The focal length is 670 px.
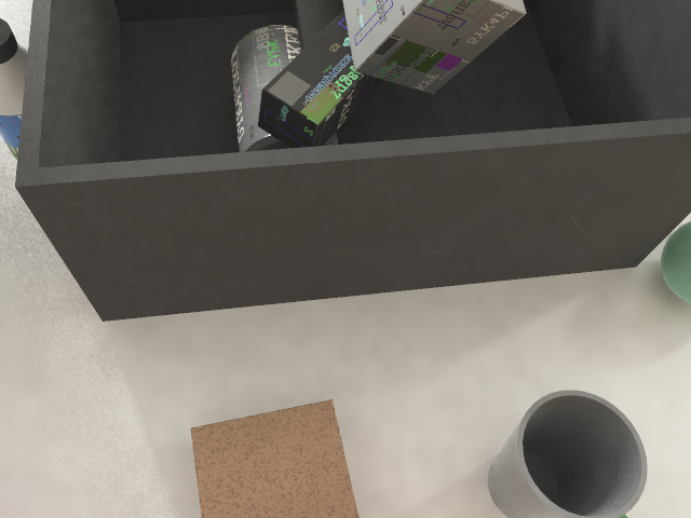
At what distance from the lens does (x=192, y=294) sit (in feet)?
1.480

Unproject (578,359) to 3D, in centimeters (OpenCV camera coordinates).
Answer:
(16.6, 7.2, 48.2)

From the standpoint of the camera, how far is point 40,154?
33.1cm

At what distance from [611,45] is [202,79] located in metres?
0.329

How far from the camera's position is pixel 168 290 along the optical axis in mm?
442

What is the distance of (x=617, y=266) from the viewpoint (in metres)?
0.514

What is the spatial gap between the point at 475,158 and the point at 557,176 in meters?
0.060

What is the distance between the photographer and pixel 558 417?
1.288ft

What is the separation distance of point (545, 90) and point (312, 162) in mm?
337

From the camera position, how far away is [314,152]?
13.42 inches

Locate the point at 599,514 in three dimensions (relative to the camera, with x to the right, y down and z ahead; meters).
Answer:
(0.132, 0.132, 0.351)

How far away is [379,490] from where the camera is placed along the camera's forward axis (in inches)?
16.93

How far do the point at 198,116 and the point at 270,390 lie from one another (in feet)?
0.795

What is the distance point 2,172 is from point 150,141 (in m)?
0.116

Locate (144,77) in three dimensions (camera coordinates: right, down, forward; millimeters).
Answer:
(-173, -156, 571)

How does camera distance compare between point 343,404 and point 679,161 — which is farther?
point 343,404

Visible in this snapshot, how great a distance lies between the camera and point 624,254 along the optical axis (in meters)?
0.496

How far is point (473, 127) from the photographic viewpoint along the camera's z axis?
57.0cm

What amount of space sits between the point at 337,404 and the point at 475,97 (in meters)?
0.297
